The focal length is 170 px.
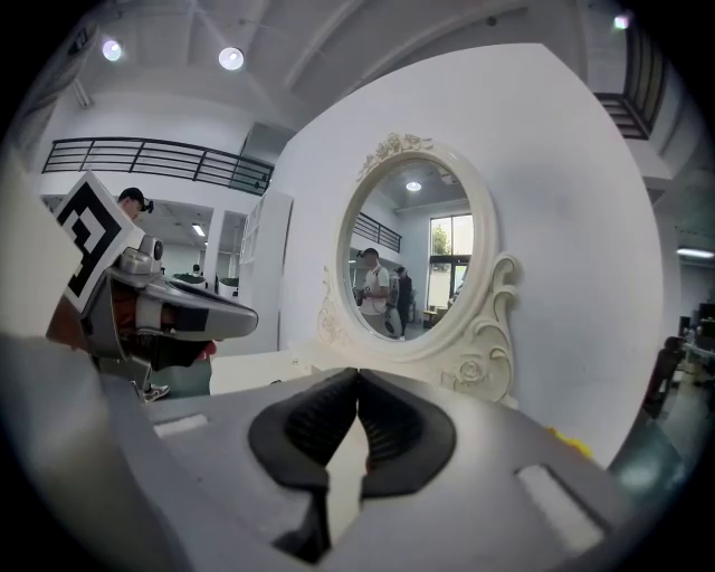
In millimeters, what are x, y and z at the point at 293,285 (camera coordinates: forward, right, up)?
(1171, -487, 12)

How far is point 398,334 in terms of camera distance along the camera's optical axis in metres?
0.456

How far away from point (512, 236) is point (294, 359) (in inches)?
29.01

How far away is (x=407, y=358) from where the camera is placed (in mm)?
386

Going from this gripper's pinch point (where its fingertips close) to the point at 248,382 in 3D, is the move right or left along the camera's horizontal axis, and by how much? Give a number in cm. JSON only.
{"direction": "left", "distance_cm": 34.8}

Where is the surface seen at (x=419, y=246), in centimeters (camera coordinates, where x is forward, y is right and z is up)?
(43.8, 16.0, 11.1)

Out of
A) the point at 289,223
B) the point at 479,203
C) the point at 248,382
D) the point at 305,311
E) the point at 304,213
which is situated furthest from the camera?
the point at 289,223

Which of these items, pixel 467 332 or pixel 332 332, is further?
pixel 332 332

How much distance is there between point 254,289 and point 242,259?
0.725 m

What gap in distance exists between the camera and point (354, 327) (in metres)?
0.533

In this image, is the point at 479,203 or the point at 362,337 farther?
the point at 362,337

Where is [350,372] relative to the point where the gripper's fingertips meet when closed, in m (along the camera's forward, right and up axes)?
(-0.006, 0.000, -0.002)

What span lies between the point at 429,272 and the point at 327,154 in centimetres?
106.2

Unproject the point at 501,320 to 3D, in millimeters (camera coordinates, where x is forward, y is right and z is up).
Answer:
(260, 263, -62)

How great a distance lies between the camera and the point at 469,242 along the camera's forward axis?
325 mm

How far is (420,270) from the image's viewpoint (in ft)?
1.418

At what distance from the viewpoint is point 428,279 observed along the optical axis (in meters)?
0.411

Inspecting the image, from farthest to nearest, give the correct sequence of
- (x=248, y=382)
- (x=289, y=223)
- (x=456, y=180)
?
(x=289, y=223) > (x=248, y=382) > (x=456, y=180)

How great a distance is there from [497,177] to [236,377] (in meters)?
0.919

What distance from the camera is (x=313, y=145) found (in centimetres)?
120.2

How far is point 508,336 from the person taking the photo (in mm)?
248

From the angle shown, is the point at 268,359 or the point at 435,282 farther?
the point at 268,359

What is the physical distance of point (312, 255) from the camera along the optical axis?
96.7cm

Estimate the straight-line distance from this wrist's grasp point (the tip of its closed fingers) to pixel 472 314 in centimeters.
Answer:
29.4

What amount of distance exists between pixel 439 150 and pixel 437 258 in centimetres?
29.1

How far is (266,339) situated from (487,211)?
1623mm

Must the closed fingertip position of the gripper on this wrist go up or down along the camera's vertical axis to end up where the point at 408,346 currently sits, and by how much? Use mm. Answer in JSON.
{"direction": "down", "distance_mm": 92}
